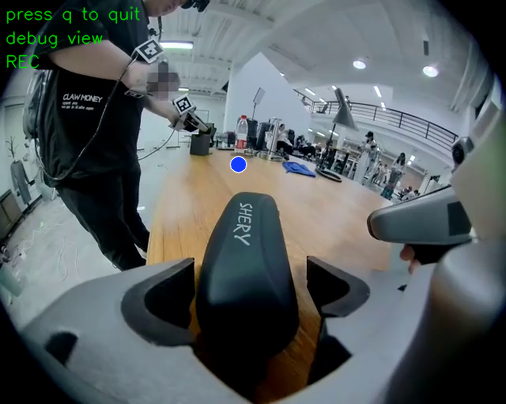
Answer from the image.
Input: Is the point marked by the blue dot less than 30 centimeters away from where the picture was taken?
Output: No
